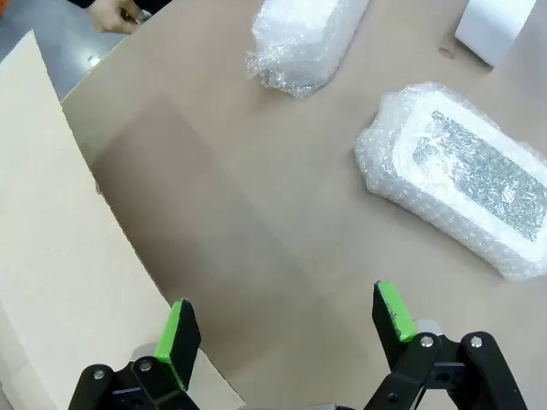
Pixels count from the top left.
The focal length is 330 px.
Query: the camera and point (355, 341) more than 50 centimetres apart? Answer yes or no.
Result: No.
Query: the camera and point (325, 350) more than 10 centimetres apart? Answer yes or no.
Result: Yes.
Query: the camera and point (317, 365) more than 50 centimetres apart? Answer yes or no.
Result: No.
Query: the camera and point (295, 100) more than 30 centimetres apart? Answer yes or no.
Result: No.
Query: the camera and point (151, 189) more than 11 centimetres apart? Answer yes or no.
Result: Yes.
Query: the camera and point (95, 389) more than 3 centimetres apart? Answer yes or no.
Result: Yes.
